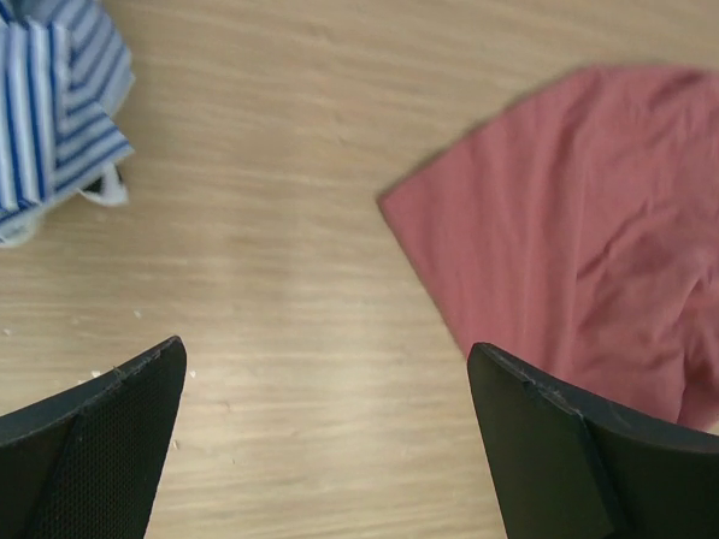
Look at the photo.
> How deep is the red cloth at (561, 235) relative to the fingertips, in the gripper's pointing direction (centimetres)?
25.6 cm
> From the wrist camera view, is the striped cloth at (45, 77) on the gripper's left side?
yep
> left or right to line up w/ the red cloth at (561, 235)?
right
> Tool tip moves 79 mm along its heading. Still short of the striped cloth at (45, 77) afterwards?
yep
